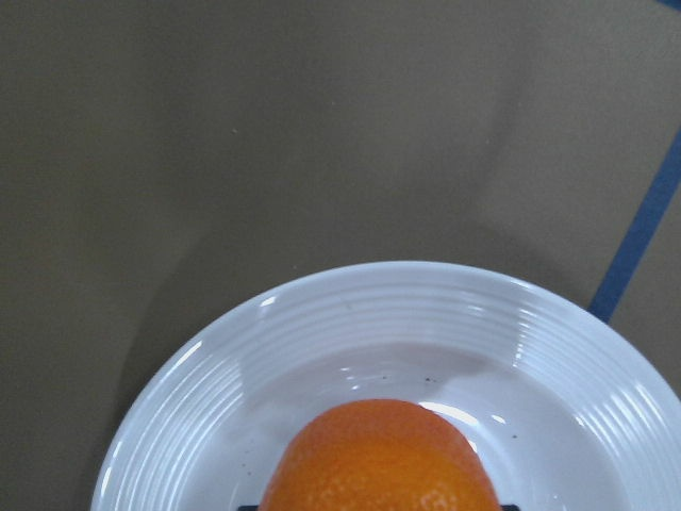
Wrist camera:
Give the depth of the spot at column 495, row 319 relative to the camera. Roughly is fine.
roughly 16 cm

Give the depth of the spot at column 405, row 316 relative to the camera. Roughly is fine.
roughly 17 cm

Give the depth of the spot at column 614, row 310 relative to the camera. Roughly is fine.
roughly 20 cm

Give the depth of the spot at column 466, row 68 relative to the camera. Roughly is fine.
roughly 19 cm

